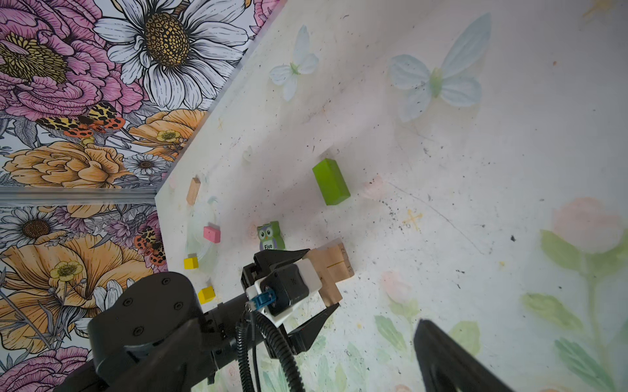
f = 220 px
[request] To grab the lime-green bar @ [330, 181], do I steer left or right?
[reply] Right
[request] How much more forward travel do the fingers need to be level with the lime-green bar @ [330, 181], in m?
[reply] Roughly 0.241 m
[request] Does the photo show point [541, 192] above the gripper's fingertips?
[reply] Yes
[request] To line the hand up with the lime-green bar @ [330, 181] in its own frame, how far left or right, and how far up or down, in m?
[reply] Right by 0.037 m and down by 0.026 m
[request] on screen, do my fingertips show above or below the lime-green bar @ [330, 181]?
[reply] Below
